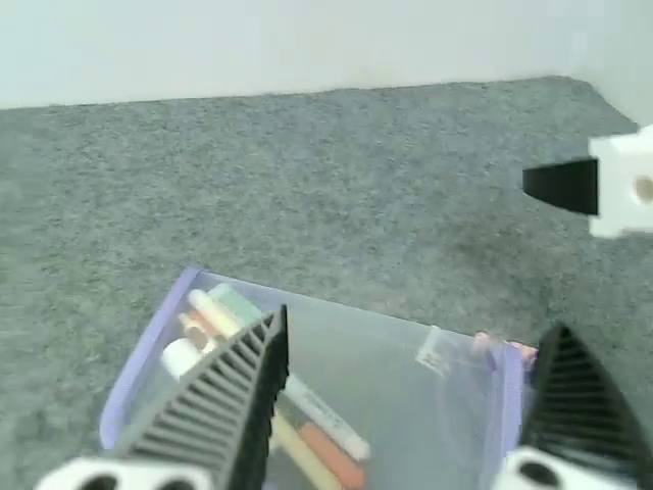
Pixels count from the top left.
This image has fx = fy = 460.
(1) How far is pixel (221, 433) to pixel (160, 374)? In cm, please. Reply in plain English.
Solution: I get 20.2 centimetres.
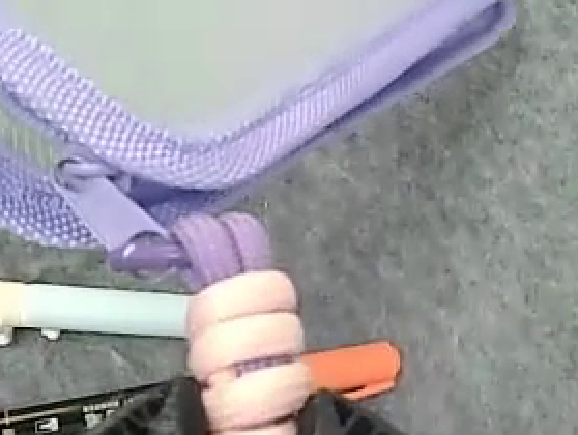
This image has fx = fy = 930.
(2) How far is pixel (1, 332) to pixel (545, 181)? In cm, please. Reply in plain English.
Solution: I get 18.3 centimetres.
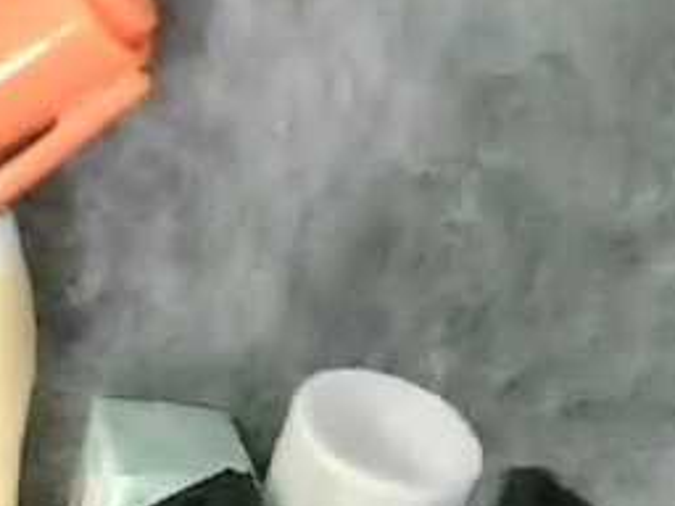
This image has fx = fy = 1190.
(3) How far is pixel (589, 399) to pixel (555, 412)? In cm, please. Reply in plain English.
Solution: I get 0.4 centimetres.
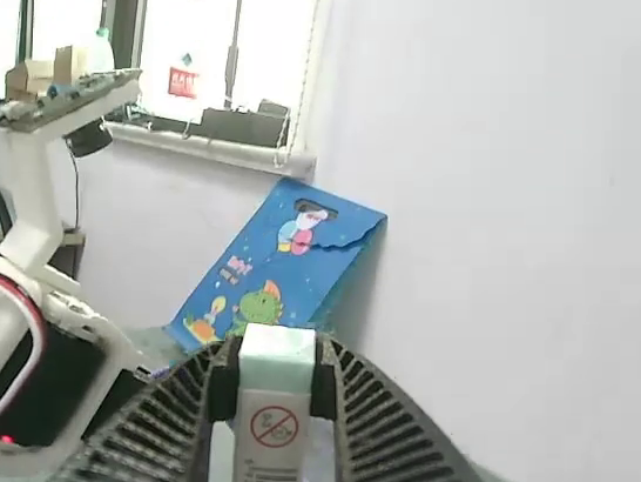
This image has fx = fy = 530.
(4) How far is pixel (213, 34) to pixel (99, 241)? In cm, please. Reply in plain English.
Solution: I get 50.1 centimetres.
